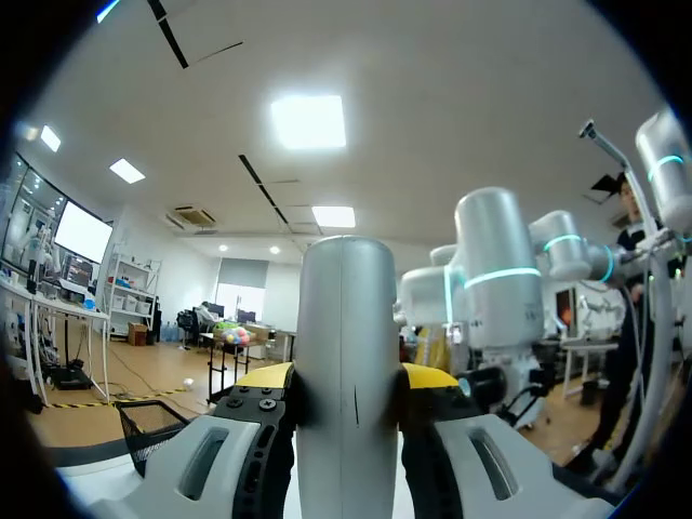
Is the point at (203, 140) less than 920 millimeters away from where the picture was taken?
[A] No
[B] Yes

A

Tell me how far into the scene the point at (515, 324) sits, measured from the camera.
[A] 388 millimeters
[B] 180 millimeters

B

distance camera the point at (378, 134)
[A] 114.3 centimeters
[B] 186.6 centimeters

B

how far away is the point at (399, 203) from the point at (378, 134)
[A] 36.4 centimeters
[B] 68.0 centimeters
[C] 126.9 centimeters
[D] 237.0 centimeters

C

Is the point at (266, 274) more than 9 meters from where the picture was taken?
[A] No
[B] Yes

A

